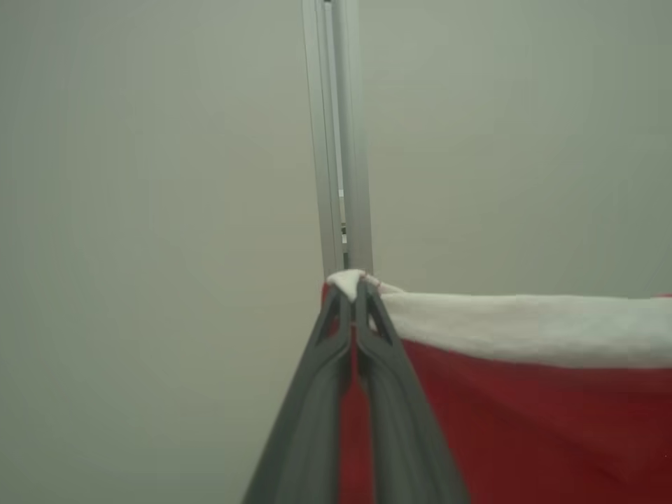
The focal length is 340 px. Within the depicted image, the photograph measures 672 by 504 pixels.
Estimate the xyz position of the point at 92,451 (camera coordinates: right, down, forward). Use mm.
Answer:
(-310, 255, 431)

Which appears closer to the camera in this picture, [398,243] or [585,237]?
[398,243]

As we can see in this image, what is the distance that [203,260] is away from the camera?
1.459 ft

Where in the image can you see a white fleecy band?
[576, 330]

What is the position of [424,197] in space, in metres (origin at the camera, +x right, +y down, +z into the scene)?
(0.134, -0.084, 0.514)

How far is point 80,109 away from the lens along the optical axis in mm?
427

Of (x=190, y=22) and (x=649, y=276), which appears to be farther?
(x=649, y=276)

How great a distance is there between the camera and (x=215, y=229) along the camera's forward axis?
1.458 ft

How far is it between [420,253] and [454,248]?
6.1 centimetres

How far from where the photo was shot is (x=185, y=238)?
437mm

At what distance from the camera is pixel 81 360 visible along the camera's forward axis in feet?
1.376

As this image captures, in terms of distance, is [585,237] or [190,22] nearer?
[190,22]

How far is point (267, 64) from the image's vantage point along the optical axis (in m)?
0.443

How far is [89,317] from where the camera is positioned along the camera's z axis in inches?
16.45

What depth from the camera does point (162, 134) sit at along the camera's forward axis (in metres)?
0.434

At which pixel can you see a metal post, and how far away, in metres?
(347, 139), 0.468 metres

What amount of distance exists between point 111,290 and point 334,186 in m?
0.305

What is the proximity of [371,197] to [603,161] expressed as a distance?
44.1 centimetres

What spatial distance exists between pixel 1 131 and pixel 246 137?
0.929ft
